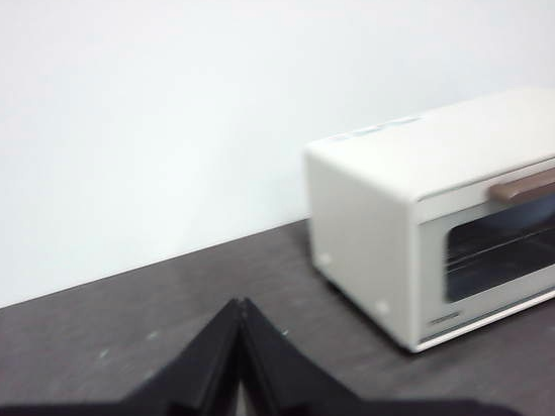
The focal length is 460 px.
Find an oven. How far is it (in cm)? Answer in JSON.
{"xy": [413, 210], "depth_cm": 40.5}
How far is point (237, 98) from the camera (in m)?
0.715
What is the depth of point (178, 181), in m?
0.735
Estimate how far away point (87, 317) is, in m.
0.667
